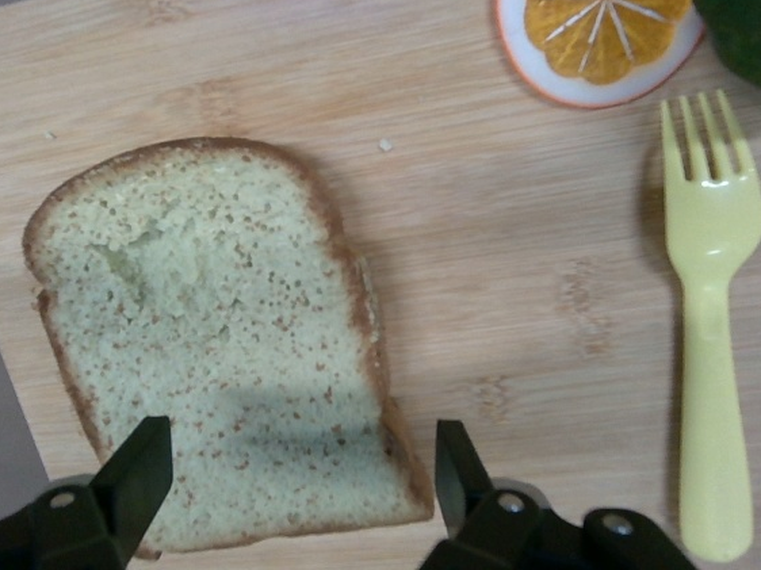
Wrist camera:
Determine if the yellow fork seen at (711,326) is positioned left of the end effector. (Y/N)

N

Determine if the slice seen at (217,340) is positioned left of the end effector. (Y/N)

Y

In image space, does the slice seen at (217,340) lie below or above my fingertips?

above

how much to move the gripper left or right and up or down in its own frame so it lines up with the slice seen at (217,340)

3.0 cm to the left, then 2.7 cm up

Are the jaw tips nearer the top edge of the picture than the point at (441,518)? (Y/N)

Y

